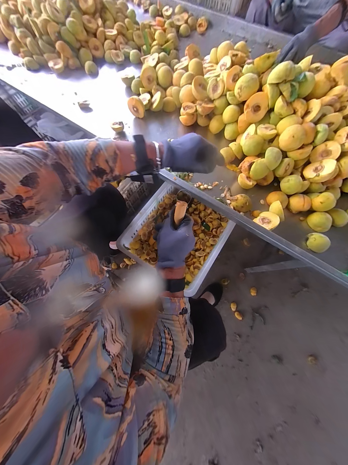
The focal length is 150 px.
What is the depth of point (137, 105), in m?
0.596
